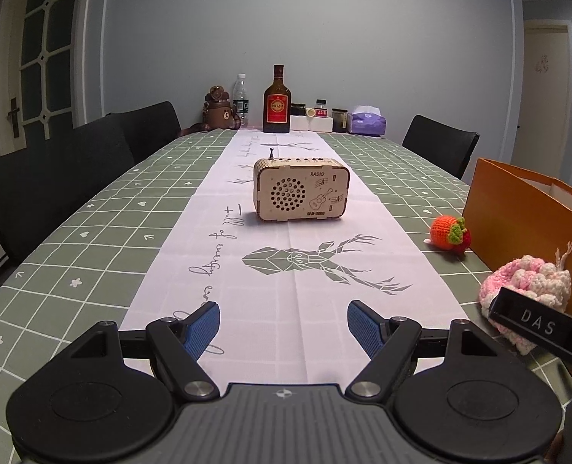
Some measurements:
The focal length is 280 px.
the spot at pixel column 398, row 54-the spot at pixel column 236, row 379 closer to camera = the spot at pixel column 236, row 379
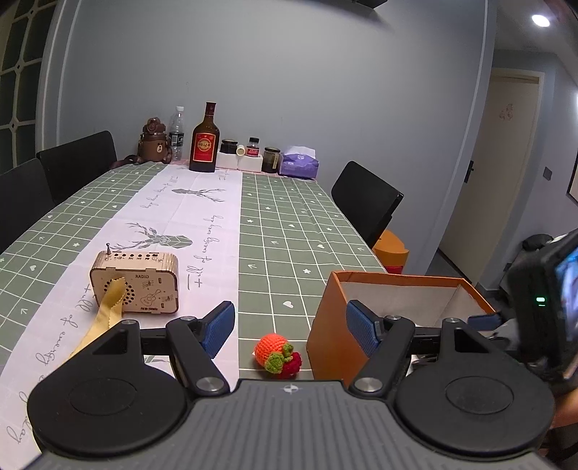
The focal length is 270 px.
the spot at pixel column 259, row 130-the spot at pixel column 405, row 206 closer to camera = the spot at pixel column 259, row 130
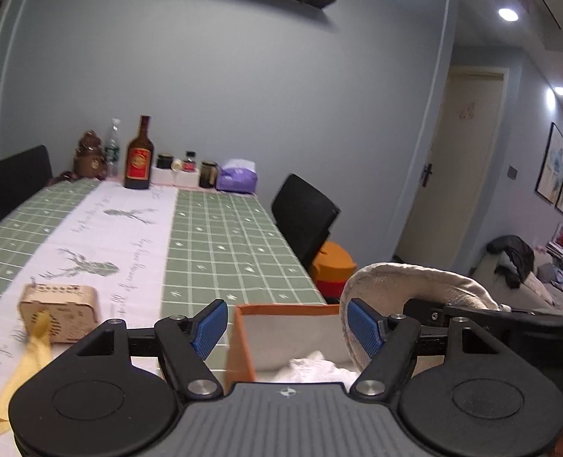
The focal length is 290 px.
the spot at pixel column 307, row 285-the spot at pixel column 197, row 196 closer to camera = the spot at pixel column 307, row 285
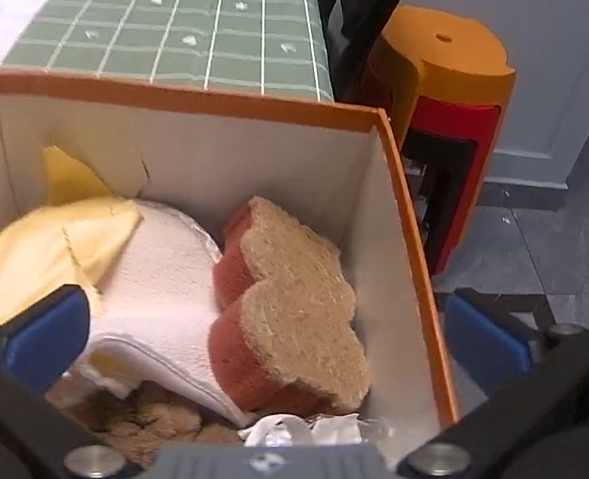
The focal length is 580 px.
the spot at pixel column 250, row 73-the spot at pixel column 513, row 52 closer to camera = the spot at pixel column 250, row 73
